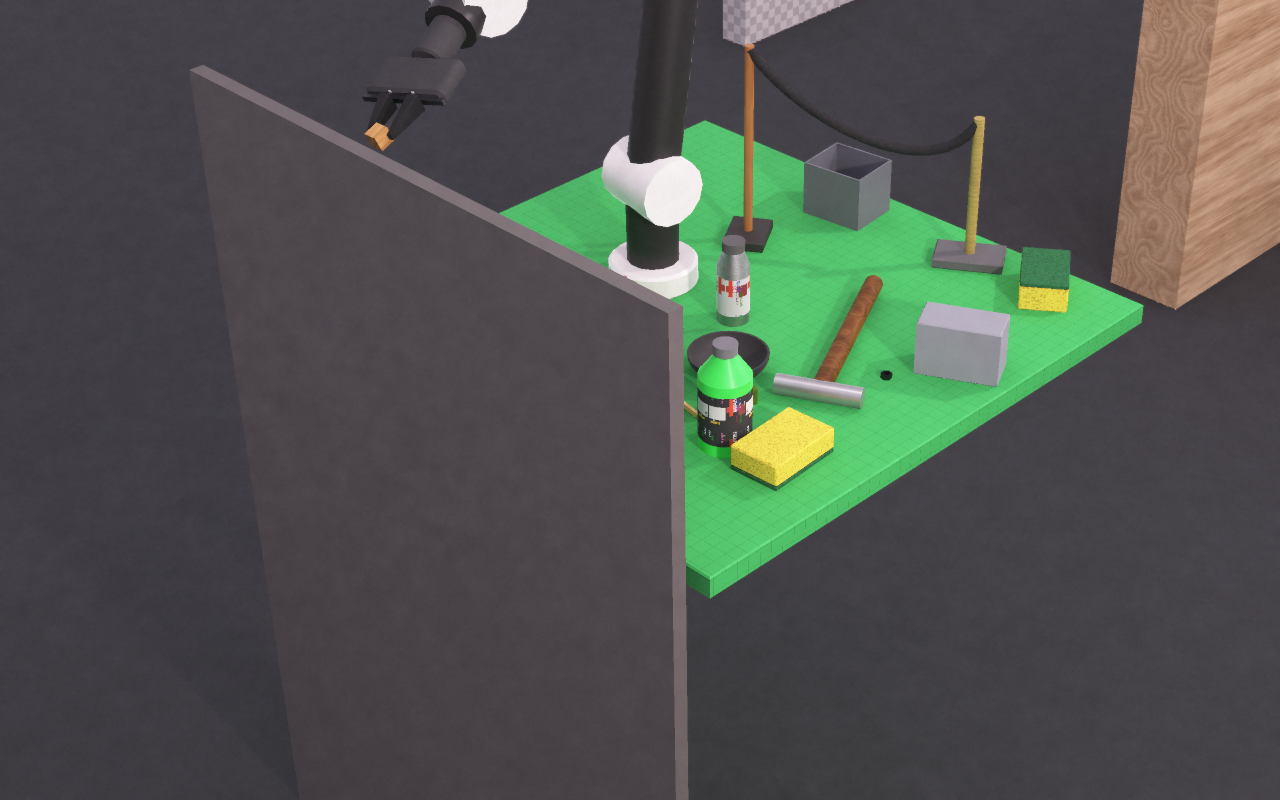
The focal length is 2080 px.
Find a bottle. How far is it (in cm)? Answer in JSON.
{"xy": [733, 283], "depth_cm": 265.8}
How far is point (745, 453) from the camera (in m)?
2.396
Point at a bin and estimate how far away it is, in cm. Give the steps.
Position in the image: (847, 186)
Edges: (804, 172), (889, 200)
Size in pixels = sqrt((889 - 804)^2 + (200 - 172)^2) = 89 px
Actual size ≈ 12.8 cm
Distance from the camera = focal length * actual size / size in pixels = 2080 * 12.8 / 89 = 299.1 cm
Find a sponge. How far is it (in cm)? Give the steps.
Position in the image: (1044, 279)
Edges: (1020, 277), (1069, 281)
Size in pixels = sqrt((1069 - 1020)^2 + (281 - 277)^2) = 49 px
Actual size ≈ 6.3 cm
Distance from the camera = focal length * actual size / size in pixels = 2080 * 6.3 / 49 = 267.4 cm
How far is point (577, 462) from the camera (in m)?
2.233
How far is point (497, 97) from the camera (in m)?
5.273
